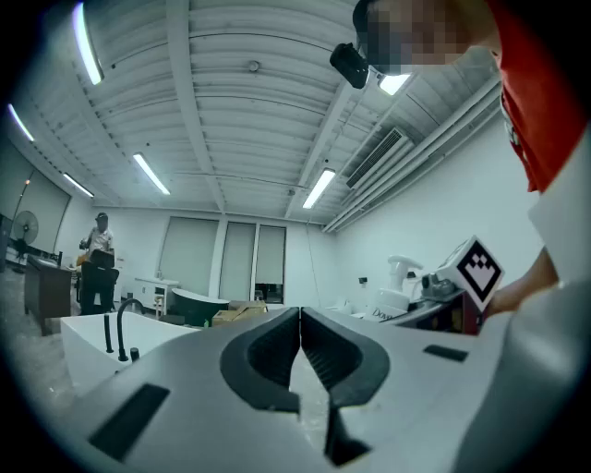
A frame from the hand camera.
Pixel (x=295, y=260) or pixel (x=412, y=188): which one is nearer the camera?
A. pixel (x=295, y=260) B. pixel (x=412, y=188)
B.
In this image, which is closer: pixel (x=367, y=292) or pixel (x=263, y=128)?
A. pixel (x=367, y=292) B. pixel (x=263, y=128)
B.
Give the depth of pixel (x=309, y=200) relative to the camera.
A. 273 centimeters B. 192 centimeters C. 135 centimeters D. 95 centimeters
A.
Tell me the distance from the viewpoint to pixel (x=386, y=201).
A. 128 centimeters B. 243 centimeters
B.
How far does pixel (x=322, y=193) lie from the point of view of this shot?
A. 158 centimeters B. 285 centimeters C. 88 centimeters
B.
